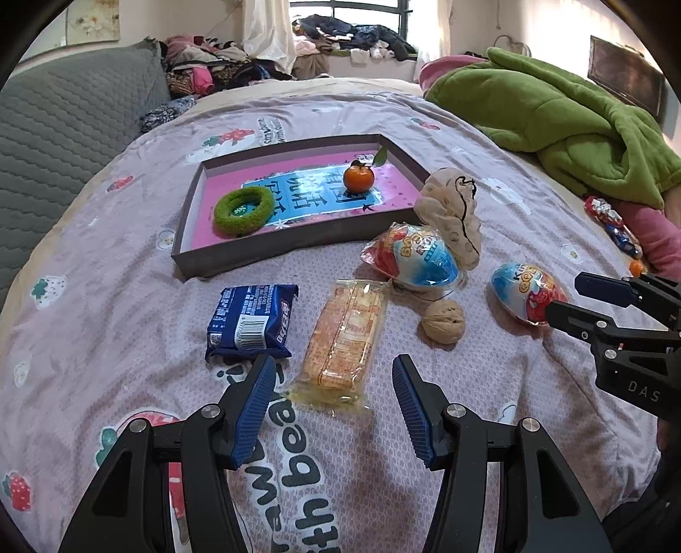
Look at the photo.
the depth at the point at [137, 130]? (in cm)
74.6
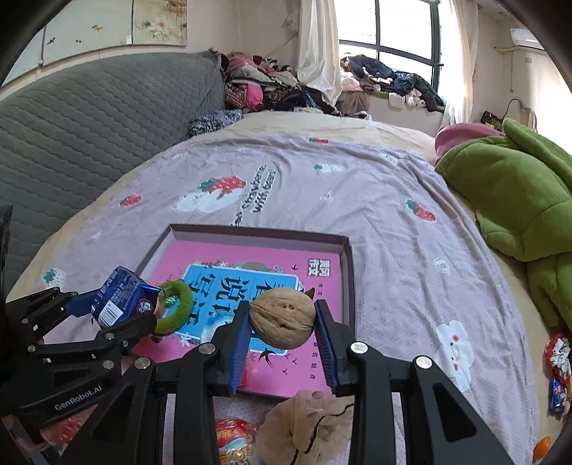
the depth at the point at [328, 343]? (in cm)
8.0
